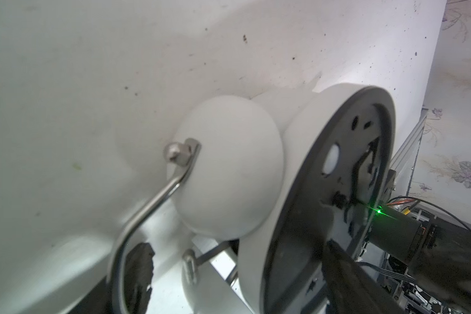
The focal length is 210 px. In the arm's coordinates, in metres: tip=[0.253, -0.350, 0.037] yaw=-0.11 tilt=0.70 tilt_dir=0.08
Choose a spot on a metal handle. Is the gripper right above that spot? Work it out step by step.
Metal handle: pixel (186, 154)
Going straight down, the gripper lands at: (237, 251)
Error right in the picture ≈ -0.017 m
Error up in the picture ≈ 0.048 m
Picture right, in the arm's axes = (cos(yaw), sin(yaw)) = (cos(-0.11), sin(-0.11)) = (0.994, -0.110)
Picture up, in the arm's axes = (-sin(yaw), cos(yaw)) = (0.110, 0.994)
Move = error right × picture right + error up × picture up = -0.017 × (0.994, -0.110) + 0.048 × (0.110, 0.994) = (-0.012, 0.050) m
Target = tip + move = (0.253, -0.350) + (-0.012, 0.050) = (0.241, -0.300) m
Length of the move = √((-0.012)² + 0.050²) = 0.051 m
Lined up (within 0.02 m)? 0.051 ≥ 0.02, so no
